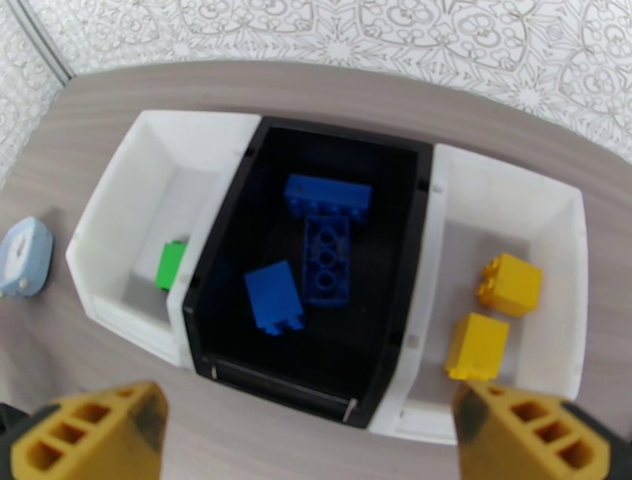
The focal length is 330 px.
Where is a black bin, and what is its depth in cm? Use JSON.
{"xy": [237, 238], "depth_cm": 20.7}
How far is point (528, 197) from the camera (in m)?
0.194
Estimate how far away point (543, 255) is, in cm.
20.8
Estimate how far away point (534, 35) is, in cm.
22.7
